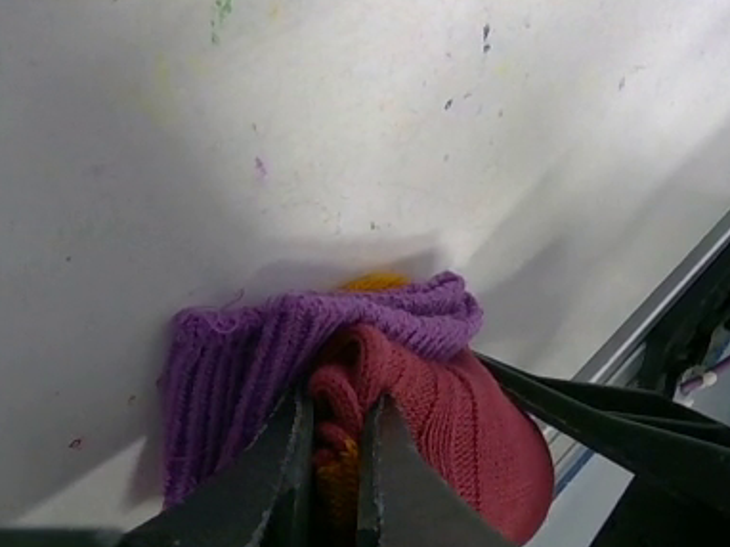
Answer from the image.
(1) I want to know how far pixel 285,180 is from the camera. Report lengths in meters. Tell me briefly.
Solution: From where the picture was taken, pixel 285,180 is about 0.140 m away.
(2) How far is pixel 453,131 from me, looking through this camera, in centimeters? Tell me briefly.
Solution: The distance from the camera to pixel 453,131 is 17.2 cm.
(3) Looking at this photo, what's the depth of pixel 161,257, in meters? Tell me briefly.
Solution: Seen from the camera, pixel 161,257 lies at a depth of 0.128 m.
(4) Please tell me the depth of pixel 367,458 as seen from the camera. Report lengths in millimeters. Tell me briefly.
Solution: Looking through the camera, pixel 367,458 is about 104 mm away.
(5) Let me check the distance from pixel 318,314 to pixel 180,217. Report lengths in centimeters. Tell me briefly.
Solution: A straight line from pixel 318,314 to pixel 180,217 would be 3.5 cm long.
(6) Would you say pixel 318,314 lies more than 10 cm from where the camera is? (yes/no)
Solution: yes
